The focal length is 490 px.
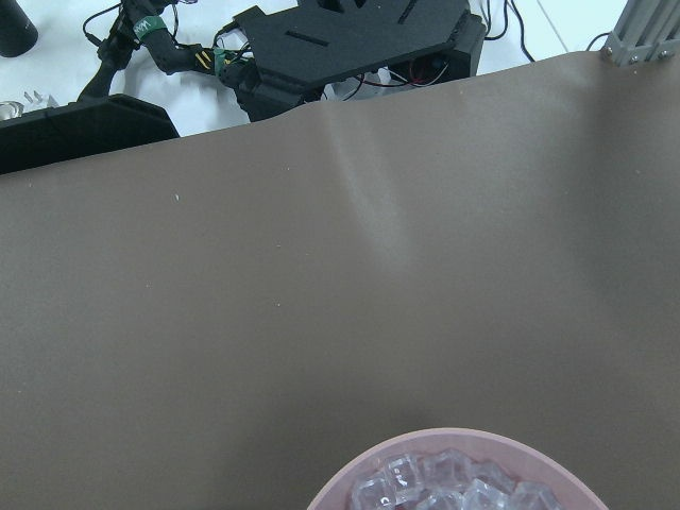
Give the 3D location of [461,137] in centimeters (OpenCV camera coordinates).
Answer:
(12.2, -12.2, 50.0)

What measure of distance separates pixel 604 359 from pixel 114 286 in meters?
0.427

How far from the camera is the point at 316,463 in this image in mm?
378

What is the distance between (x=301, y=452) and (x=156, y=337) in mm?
161

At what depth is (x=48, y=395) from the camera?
1.362ft

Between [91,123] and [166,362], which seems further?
[91,123]

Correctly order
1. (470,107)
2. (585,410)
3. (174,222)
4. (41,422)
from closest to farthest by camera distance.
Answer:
(585,410) → (41,422) → (174,222) → (470,107)

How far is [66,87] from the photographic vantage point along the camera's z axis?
1138mm

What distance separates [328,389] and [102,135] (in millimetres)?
360

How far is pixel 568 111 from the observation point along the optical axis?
0.504m

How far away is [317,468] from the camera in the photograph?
0.376m

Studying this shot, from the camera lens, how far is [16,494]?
0.382 meters

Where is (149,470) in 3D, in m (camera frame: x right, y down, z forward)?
(-0.149, 0.165, 0.384)

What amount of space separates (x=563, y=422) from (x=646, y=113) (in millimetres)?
327

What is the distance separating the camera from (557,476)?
0.276 m

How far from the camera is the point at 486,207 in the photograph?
463 millimetres

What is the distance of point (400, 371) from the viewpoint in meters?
0.403

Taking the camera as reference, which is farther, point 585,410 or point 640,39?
point 640,39

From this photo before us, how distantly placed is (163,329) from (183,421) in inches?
3.24

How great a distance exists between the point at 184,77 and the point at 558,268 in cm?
94.6

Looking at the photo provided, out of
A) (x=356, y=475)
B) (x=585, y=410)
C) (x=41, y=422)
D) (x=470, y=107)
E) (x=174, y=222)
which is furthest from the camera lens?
(x=470, y=107)

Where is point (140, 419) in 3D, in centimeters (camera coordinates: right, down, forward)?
(-16.2, 13.1, 40.1)

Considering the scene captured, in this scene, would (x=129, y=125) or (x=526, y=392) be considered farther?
(x=129, y=125)
